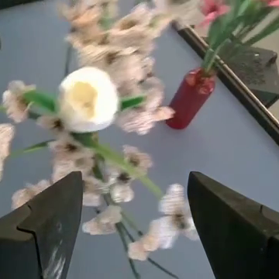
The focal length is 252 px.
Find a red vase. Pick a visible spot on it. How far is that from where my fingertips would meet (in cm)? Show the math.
Where the fingertips would meet: pixel (137, 184), depth ≈ 10.9 cm
Red vase: pixel (190, 97), depth ≈ 41.2 cm
Forward = object depth - fingertip depth = 41.2 - 10.9 = 30.3 cm
Right of the fingertips ≈ 11.7 cm
Down from the fingertips ≈ -9.0 cm
Straight-line distance = √(forward² + right² + down²) = √(30.3² + 11.7² + (-9.0)²) = 33.7 cm
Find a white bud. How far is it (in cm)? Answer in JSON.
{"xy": [87, 97], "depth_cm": 12.5}
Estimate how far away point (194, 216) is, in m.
0.097
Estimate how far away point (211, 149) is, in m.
0.480
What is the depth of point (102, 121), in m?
0.132
